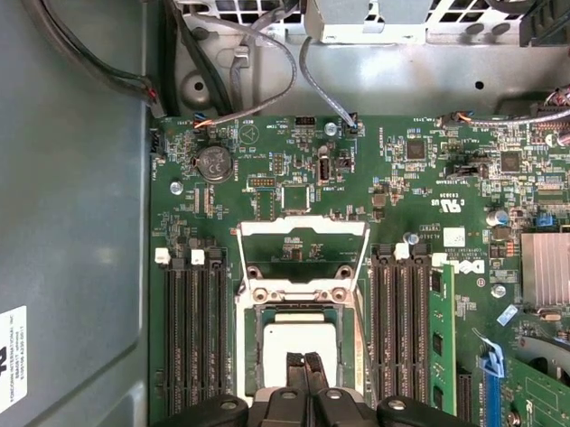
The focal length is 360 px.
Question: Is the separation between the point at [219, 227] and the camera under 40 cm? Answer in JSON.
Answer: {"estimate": true}

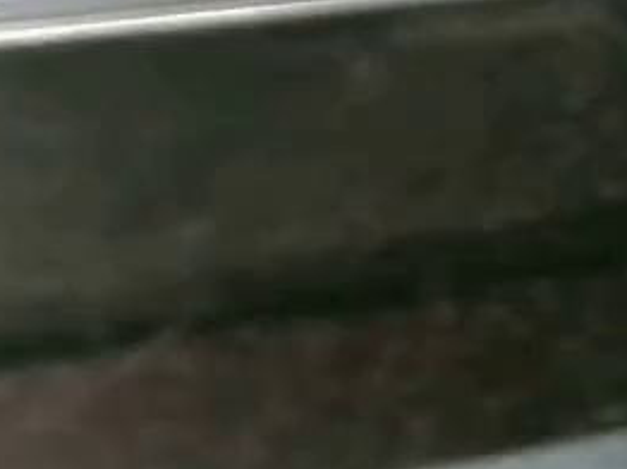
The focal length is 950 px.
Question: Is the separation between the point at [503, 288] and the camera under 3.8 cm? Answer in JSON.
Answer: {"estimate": true}

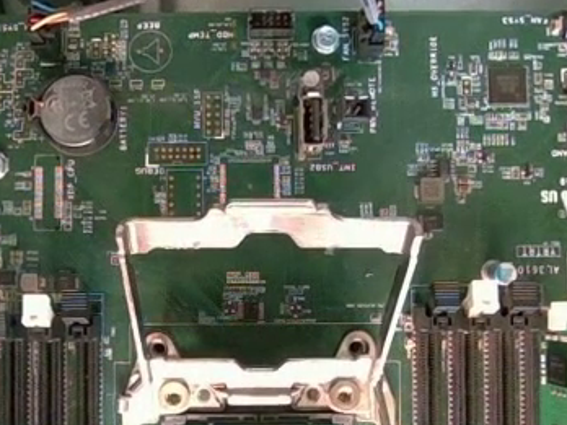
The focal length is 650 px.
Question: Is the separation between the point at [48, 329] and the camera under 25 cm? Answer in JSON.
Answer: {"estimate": true}

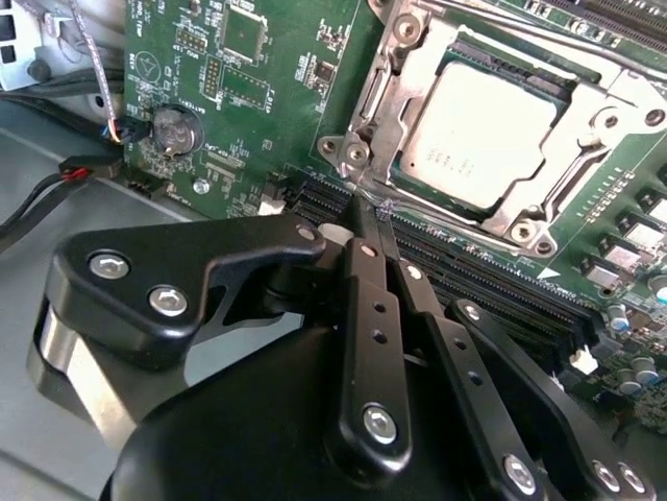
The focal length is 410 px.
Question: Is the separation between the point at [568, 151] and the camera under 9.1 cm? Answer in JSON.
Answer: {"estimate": false}

